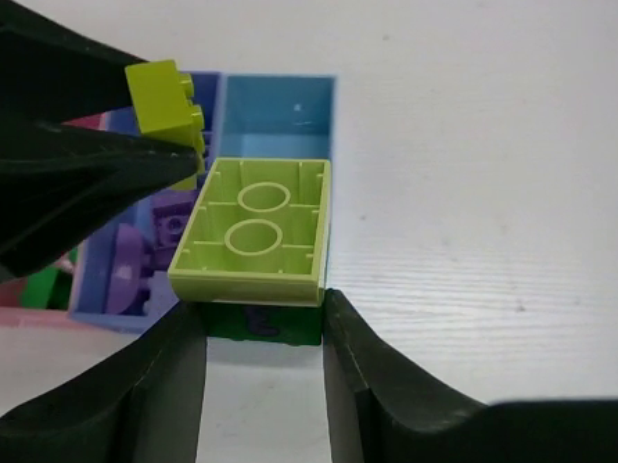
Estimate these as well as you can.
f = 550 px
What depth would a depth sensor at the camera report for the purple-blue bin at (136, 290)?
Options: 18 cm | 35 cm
35 cm
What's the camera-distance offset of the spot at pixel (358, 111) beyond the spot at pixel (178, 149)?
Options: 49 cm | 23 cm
23 cm
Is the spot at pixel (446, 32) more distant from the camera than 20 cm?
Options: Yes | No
Yes
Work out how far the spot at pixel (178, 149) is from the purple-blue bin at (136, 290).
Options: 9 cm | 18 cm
18 cm
